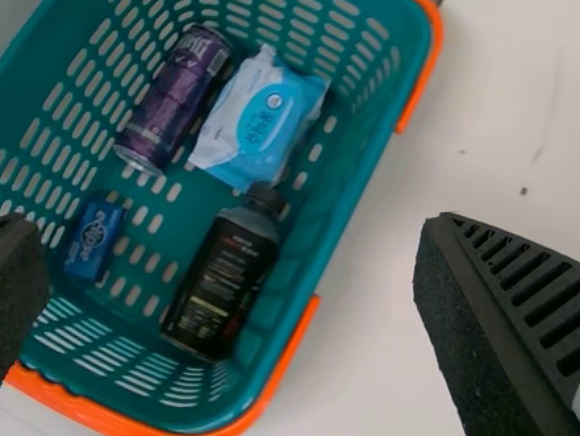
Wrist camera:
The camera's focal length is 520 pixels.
| range to the dark coffee bottle near column 224, row 287 (cm) | 45 |
| the spot at column 75, row 63 depth estimate (cm) | 39 |
| the spot at column 380, row 324 depth (from camera) (cm) | 38 |
| dist the dark coffee bottle near column 224, row 287 to the spot at column 217, row 382 (cm) | 9 |
| the spot at column 359, row 219 depth from viewpoint (cm) | 40 |
| depth to the spot at column 136, row 258 (cm) | 51 |
